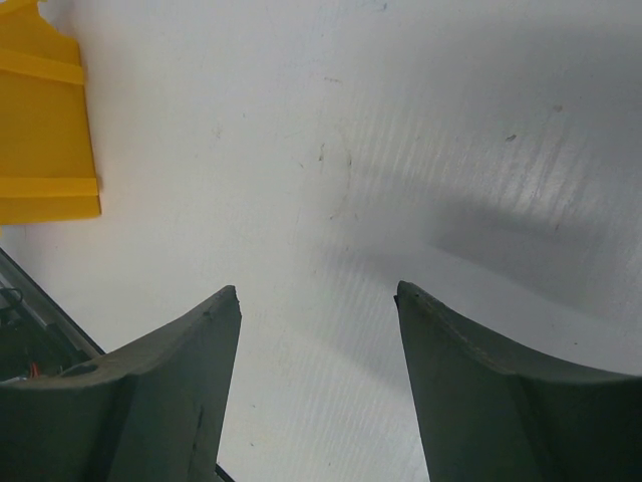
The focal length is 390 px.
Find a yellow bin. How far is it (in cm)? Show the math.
Position in the image: (47, 173)
Edges: (50, 25), (50, 220)
Apparent span = 220 - 25 = 195 px
Physical span: about 15.1 cm
Depth = focal length * physical span / apparent span = 390 * 15.1 / 195 = 30.2 cm
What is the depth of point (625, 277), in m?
0.139
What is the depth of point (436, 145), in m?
0.169
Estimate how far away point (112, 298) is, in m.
0.340
